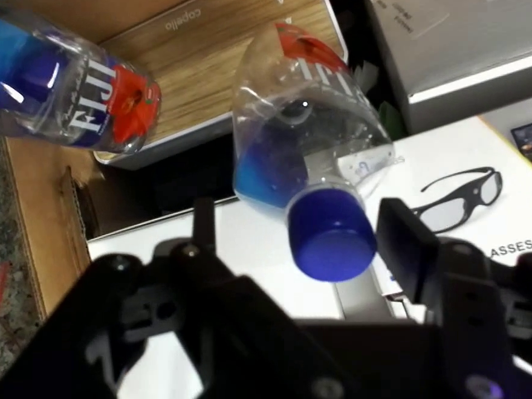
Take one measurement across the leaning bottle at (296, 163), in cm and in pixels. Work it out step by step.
True size ≈ 7.2 cm
Edges: (248, 204), (369, 103)
Size in the image = √((369 − 248)² + (204 − 103)²) = 158 px
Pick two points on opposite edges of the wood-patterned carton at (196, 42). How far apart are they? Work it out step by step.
True size ≈ 9.0 cm
Edges: (178, 4), (229, 110)
Size in the image = √((229 − 178)² + (110 − 4)²) = 118 px
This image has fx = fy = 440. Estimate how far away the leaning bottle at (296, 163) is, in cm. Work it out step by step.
Distance = focal length × true size ÷ size in the image = 440 × 7.2 ÷ 158 = 20.1 cm
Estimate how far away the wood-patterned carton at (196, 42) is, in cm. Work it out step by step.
Distance = focal length × true size ÷ size in the image = 440 × 9.0 ÷ 118 = 33.6 cm
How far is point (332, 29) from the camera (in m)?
0.305
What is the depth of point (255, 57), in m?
0.244
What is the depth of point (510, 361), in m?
0.075
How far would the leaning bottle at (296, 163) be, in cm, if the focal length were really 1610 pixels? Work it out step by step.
Distance = focal length × true size ÷ size in the image = 1610 × 7.2 ÷ 158 = 73.4 cm
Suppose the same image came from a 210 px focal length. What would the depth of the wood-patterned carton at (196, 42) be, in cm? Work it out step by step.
Distance = focal length × true size ÷ size in the image = 210 × 9.0 ÷ 118 = 16.0 cm
